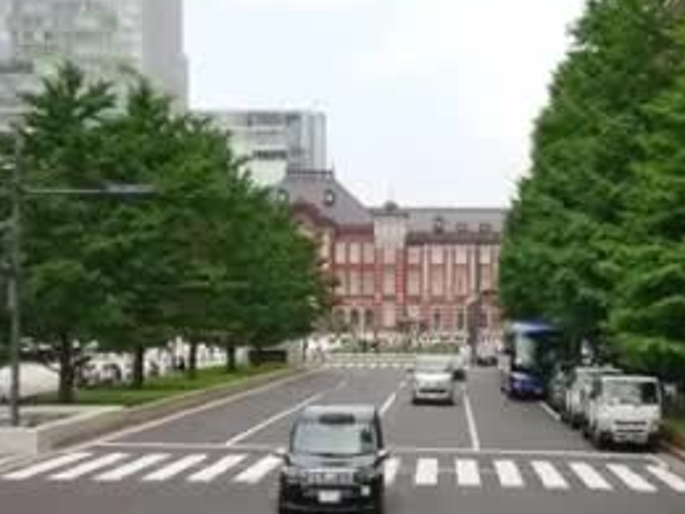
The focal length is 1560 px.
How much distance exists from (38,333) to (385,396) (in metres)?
20.2

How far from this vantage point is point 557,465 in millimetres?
34041

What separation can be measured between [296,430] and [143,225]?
2519 cm

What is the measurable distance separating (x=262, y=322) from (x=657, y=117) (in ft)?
130

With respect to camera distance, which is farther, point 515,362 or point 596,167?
point 515,362

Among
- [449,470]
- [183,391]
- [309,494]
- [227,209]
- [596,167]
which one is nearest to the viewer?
[309,494]

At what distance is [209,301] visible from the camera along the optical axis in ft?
209

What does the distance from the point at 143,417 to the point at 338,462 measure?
926 inches

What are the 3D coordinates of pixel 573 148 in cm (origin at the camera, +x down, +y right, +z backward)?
(-381, 810, -5466)

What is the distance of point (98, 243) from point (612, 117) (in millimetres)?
16476

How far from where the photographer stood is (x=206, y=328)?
66.2 metres

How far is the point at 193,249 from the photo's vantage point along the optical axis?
6125cm

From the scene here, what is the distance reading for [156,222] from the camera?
4981 centimetres

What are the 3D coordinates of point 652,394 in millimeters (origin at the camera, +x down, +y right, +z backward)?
(3505, 7903, -39429)

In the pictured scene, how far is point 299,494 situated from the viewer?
23422mm

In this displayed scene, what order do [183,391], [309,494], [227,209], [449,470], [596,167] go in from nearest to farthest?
[309,494]
[449,470]
[596,167]
[183,391]
[227,209]

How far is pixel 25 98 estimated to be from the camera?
51052 mm

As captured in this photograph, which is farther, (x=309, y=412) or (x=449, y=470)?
(x=449, y=470)

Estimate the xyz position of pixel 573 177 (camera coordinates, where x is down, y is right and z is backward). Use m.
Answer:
(-2.76, 8.00, -53.95)

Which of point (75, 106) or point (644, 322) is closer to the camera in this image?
point (644, 322)

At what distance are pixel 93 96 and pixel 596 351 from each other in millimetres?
22397

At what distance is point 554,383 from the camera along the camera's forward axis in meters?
57.2

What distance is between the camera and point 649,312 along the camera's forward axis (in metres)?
40.0
